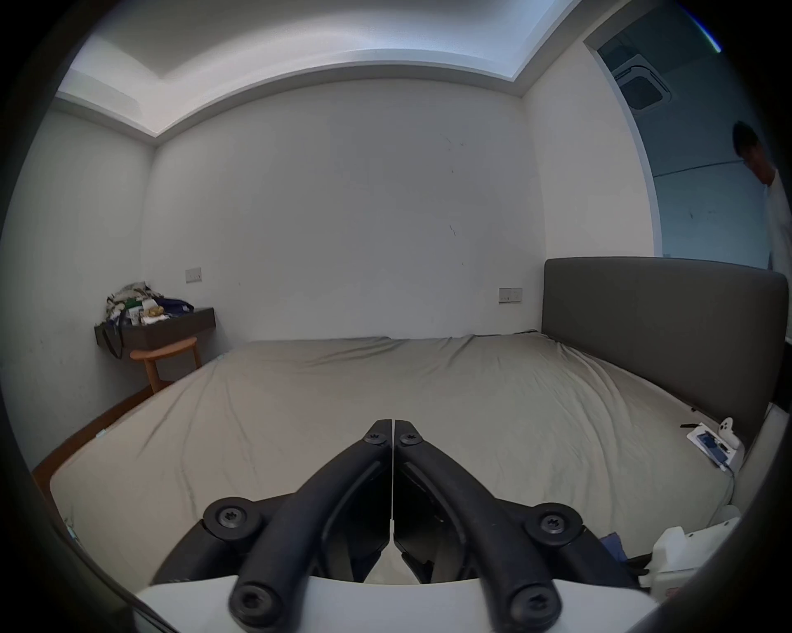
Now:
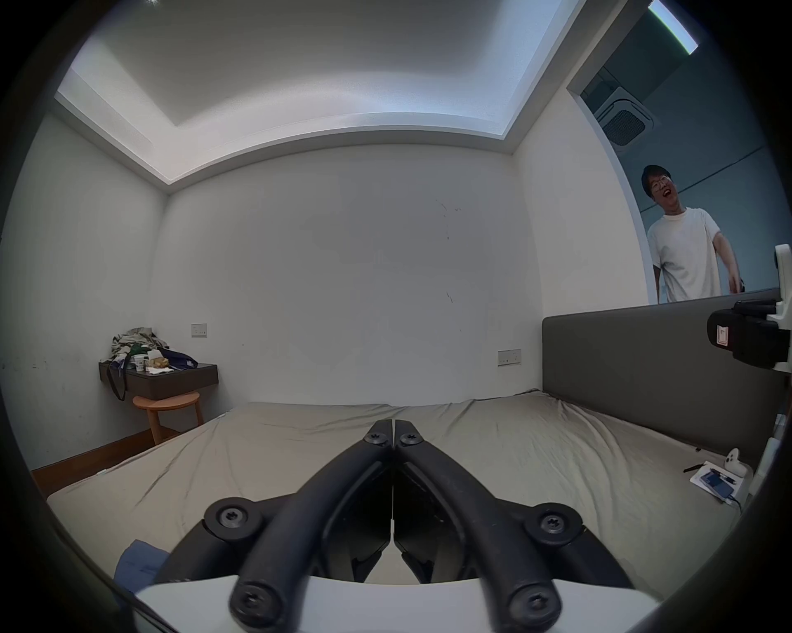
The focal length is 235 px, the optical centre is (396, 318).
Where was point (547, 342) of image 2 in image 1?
[548, 283]
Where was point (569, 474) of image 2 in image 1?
[572, 410]
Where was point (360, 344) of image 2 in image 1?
[359, 276]
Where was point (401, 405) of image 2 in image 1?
[401, 338]
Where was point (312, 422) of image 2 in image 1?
[312, 356]
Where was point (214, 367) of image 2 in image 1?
[211, 311]
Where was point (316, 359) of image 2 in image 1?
[314, 293]
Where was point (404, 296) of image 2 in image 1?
[405, 228]
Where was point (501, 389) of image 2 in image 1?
[500, 327]
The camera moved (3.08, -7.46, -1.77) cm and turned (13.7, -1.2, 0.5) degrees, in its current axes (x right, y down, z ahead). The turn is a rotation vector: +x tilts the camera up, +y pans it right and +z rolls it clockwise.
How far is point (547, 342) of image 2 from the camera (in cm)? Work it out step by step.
Same point in image 1: (548, 283)
Lens distortion: too large to triangulate
Estimated depth ≈ 131.7 cm
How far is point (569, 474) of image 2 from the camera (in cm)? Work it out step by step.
Same point in image 1: (572, 410)
Lens distortion: too large to triangulate
Estimated depth ≈ 47.6 cm
